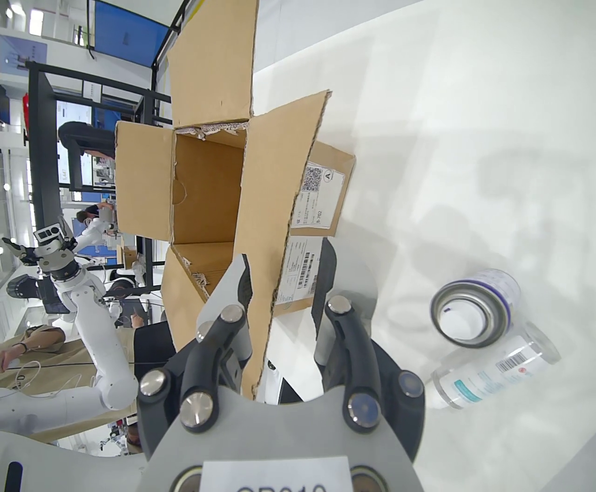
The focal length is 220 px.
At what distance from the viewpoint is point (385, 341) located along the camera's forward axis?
0.930ft

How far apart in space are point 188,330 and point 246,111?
307 millimetres

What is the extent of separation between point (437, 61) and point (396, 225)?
17.9 cm

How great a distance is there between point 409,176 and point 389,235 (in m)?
0.07

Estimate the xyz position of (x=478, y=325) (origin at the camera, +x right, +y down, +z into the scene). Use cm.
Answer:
(10.6, 4.7, 13.0)

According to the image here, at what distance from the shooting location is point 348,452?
0.05 m

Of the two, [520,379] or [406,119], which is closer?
[520,379]

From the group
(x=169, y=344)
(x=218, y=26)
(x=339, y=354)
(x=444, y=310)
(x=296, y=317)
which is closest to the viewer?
(x=339, y=354)

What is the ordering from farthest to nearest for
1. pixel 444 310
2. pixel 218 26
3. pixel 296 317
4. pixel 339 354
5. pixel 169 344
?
pixel 169 344, pixel 296 317, pixel 218 26, pixel 444 310, pixel 339 354

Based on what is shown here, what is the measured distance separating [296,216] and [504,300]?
0.20 metres

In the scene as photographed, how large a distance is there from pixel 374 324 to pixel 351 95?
0.31 metres

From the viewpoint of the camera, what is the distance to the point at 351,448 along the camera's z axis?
50 millimetres

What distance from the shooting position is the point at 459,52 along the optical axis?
0.20m

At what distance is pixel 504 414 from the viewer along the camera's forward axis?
7.65 inches

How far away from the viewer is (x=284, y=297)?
310 millimetres

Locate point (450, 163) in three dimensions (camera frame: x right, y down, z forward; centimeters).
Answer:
(15.1, -8.2, 21.8)

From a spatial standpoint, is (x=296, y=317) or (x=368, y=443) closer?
(x=368, y=443)

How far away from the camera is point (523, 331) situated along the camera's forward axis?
0.588ft

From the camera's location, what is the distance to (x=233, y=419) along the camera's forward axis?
54 mm

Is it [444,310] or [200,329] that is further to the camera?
[444,310]

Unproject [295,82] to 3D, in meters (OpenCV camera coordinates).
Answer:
(-0.006, -0.287, 0.381)

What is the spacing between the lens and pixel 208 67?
0.782 feet

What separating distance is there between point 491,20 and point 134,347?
4.131ft
